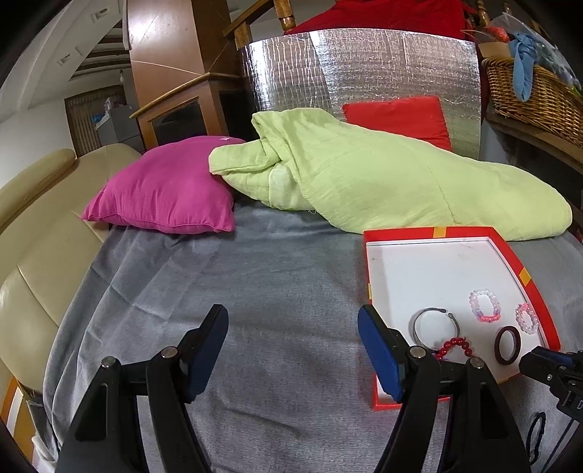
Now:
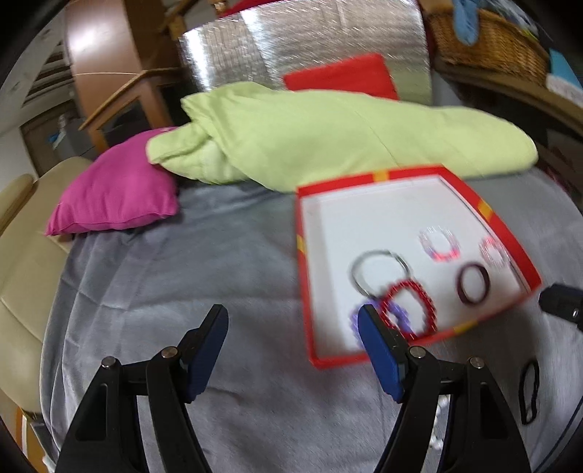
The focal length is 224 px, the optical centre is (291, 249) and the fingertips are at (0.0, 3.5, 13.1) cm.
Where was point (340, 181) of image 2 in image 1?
[403, 231]
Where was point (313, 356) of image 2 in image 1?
[371, 399]
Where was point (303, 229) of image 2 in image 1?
[368, 275]
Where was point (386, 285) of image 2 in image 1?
[441, 340]
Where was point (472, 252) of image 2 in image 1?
[509, 316]
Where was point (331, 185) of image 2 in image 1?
[395, 234]
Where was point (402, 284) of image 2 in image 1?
[454, 342]
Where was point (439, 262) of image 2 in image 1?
[483, 323]
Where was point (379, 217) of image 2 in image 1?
[436, 273]
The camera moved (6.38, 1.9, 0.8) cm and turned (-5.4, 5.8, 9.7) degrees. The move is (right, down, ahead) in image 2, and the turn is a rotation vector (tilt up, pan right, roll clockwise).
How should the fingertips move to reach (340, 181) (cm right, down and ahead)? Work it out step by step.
In image 1: (403, 231)
Lens distortion: too large to triangulate
Estimated depth ~ 33.9 cm
Right of the camera ~ 7.8 cm
Down from the camera ~ -10.9 cm
From the fingertips = (right, down, depth) - fingertips = (7.8, -10.9, 33.9) - (0.0, 3.5, 13.1) = (7.8, -14.4, 20.8) cm
Between the fingers? no
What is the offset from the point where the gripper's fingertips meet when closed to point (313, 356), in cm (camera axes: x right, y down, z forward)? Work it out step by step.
In image 1: (371, 399)
Lens distortion: too large to triangulate
Estimated depth ~ 17.2 cm
Right of the camera ~ 1.9 cm
Down from the camera ~ 9.0 cm
From the fingertips = (right, down, depth) - fingertips = (1.9, 9.0, 17.2) - (0.0, 3.5, 13.1) = (1.9, 5.5, 4.1) cm
Between the fingers? no
